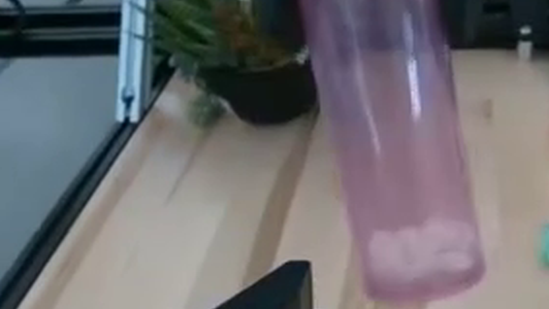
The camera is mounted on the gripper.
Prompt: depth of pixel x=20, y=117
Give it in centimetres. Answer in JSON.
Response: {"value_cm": 235.2}

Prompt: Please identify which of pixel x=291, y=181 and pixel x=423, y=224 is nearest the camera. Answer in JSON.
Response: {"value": "pixel x=423, y=224"}

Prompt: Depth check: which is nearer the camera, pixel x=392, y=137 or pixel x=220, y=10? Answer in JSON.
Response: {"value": "pixel x=392, y=137"}

